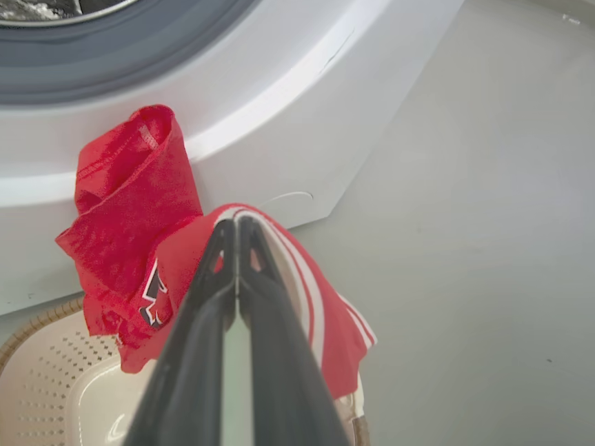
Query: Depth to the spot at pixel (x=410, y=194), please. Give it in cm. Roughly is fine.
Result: 67
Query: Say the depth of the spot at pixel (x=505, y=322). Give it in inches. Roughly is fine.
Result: 23
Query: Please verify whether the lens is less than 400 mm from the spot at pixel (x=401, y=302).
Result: No.
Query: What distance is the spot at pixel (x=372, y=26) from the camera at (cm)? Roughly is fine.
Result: 25
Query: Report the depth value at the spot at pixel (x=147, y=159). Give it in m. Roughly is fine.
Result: 0.22
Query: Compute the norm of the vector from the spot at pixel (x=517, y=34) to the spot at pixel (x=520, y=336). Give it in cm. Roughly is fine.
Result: 100
